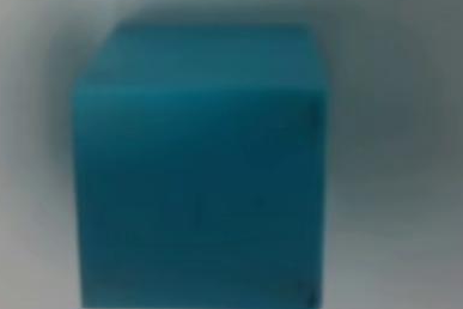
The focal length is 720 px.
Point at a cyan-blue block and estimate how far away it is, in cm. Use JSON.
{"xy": [199, 121], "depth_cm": 11.3}
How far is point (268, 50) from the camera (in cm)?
12.8
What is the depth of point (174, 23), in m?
0.14
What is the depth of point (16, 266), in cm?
16.0
